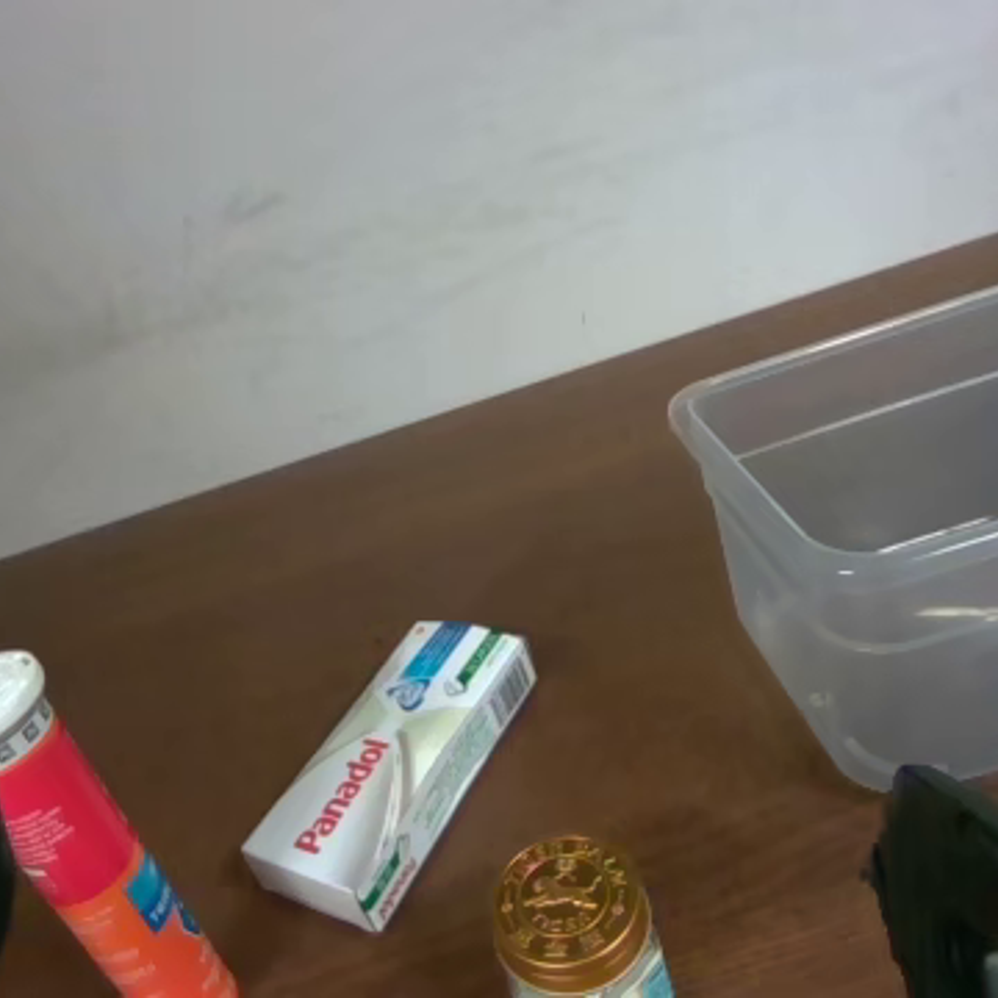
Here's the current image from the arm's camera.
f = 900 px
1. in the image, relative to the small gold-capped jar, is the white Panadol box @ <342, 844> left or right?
left
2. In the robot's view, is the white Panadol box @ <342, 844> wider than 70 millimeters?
No
